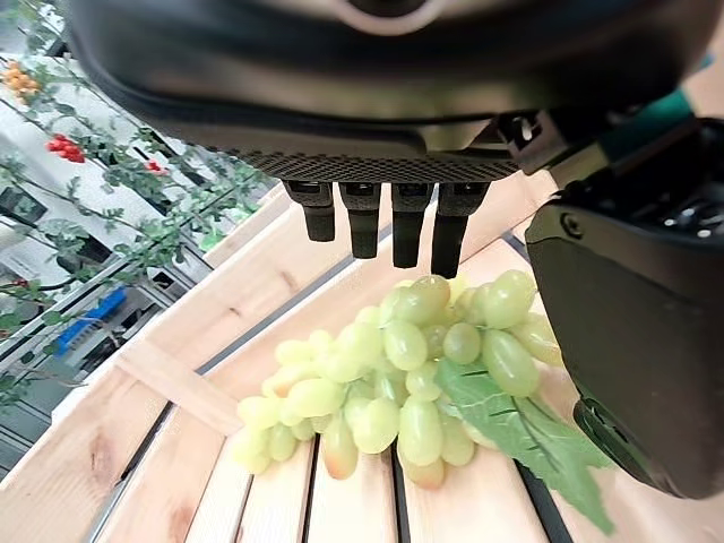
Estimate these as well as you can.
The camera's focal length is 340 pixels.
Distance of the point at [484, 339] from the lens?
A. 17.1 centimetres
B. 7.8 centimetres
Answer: A.
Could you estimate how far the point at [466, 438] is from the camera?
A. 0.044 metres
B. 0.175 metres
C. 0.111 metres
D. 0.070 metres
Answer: B.
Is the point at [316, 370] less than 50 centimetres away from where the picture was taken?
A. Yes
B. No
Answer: A.
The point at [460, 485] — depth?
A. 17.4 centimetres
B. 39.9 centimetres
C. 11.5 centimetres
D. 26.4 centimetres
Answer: A.
